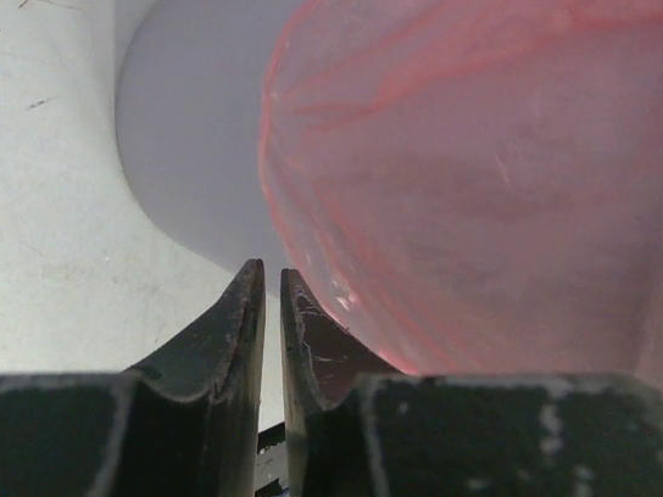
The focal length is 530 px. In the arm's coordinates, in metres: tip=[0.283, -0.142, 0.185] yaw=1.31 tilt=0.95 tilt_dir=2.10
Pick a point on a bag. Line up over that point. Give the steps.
Bag: pixel (524, 79)
Going straight down, the gripper lands at: (29, 186)
Gap right in the image ≈ 0.040 m
Gap up in the image ≈ 0.055 m
Image right, in the arm's axes = (cos(yaw), sin(yaw)) = (cos(1.31), sin(1.31)) = (0.258, 0.966)
Image up, in the arm's axes = (-sin(yaw), cos(yaw)) = (-0.966, 0.258)
Move = gap right × image right + gap up × image up = 0.040 × (0.258, 0.966) + 0.055 × (-0.966, 0.258) = (-0.043, 0.053) m
New position = tip + move = (0.283, -0.142) + (-0.043, 0.053) = (0.240, -0.089) m
Distance to move = √((-0.043)² + 0.053²) = 0.068 m
Lined up before moving (within 0.02 m)? 0.068 ≥ 0.02, so no
